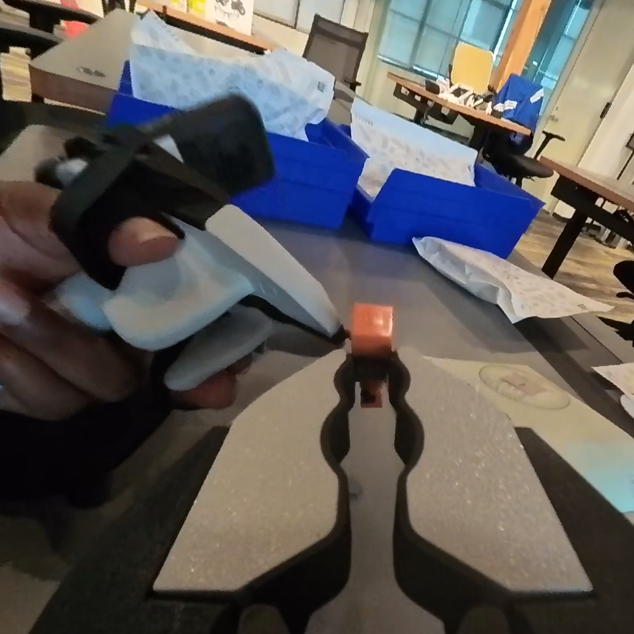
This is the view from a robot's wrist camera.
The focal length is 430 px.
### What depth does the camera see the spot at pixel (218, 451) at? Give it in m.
The camera is 0.088m from the spot at pixel (218, 451).

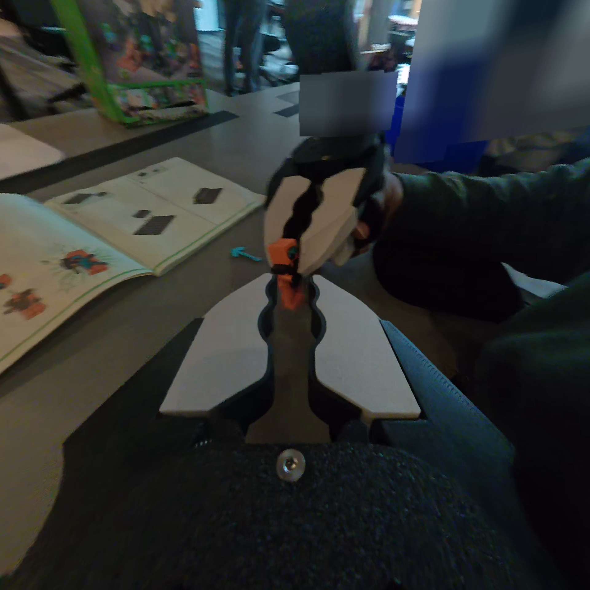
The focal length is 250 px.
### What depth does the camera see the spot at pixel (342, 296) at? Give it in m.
The camera is 0.108m from the spot at pixel (342, 296).

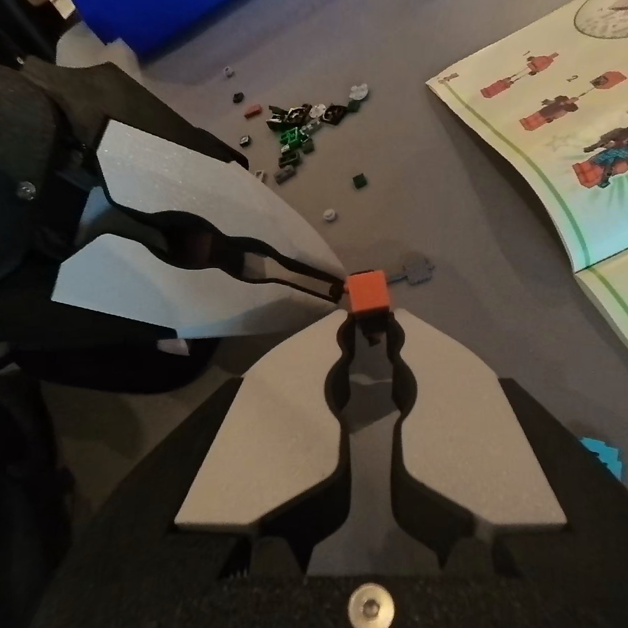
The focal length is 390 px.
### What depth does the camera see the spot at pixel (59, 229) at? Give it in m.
The camera is 0.151m from the spot at pixel (59, 229).

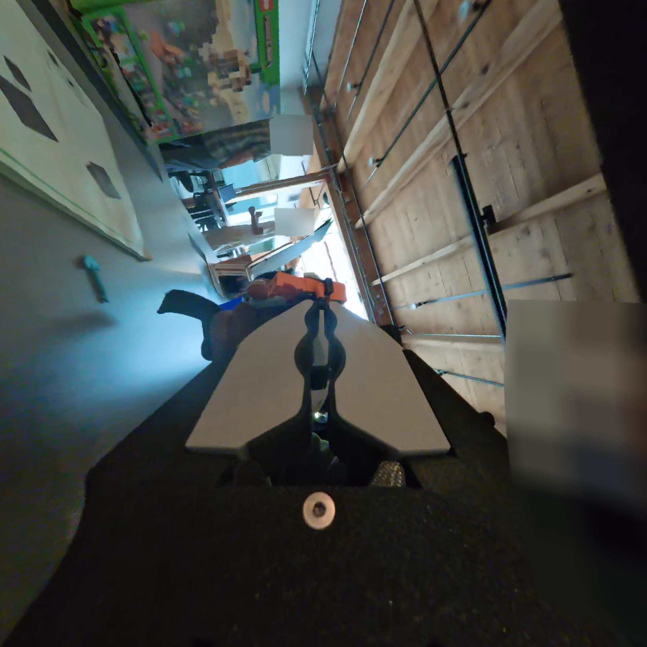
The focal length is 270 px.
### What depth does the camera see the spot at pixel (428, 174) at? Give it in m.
The camera is 3.576m from the spot at pixel (428, 174).

